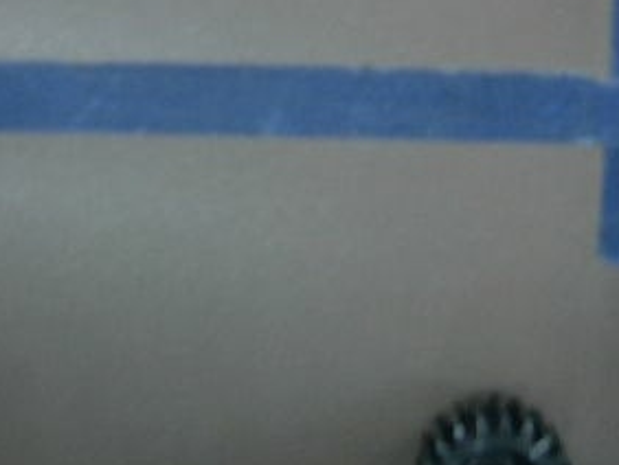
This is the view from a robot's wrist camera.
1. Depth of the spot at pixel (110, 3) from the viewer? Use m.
0.14
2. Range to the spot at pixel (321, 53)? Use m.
0.14
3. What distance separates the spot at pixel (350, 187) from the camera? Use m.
0.15
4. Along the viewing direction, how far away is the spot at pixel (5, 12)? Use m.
0.15
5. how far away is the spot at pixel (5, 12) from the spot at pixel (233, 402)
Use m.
0.07
